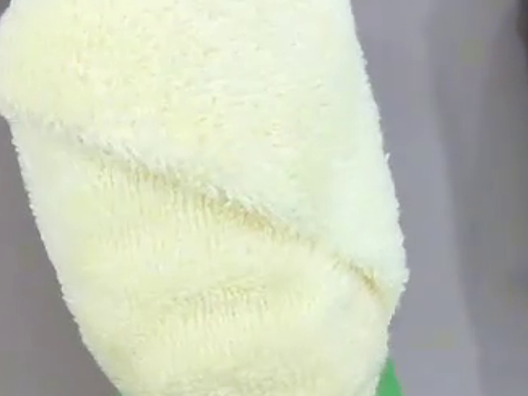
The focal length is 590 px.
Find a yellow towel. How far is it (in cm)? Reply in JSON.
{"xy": [177, 83], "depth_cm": 8.4}
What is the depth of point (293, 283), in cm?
9.5
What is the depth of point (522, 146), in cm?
21.1
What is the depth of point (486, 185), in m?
0.207
